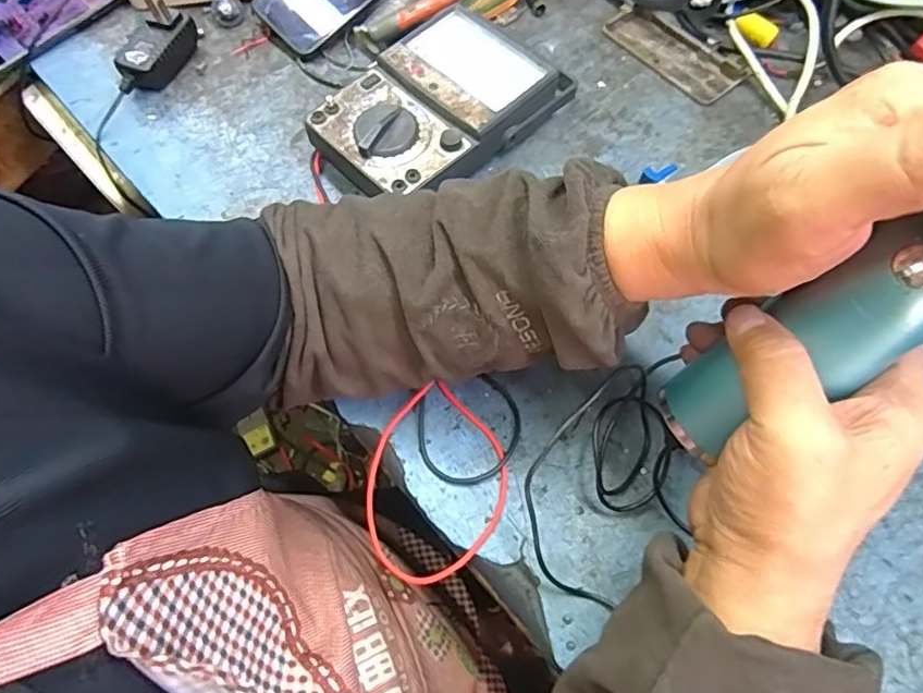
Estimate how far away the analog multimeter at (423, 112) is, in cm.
47.1
